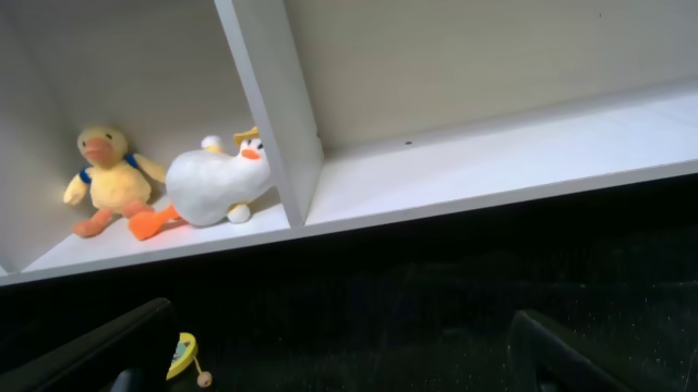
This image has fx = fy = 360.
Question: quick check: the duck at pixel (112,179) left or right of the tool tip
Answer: left

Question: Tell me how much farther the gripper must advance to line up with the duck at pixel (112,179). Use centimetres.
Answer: 30.2

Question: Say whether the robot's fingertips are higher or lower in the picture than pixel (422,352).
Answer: higher

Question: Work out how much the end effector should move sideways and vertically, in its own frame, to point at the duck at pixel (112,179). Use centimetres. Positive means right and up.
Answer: -28.3, -10.4

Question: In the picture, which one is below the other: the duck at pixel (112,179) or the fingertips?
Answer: the fingertips

